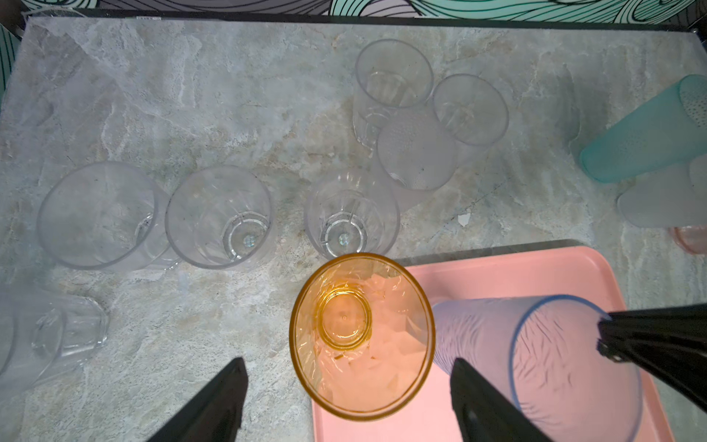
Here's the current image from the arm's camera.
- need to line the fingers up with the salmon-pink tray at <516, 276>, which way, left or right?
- right
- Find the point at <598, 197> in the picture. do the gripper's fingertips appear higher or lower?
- lower
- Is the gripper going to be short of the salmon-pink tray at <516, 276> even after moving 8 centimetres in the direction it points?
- yes
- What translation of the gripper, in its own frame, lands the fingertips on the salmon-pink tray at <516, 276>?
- 20.8 centimetres to the right, 10.4 centimetres down, 18.5 centimetres forward
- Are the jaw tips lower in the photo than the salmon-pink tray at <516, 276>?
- yes
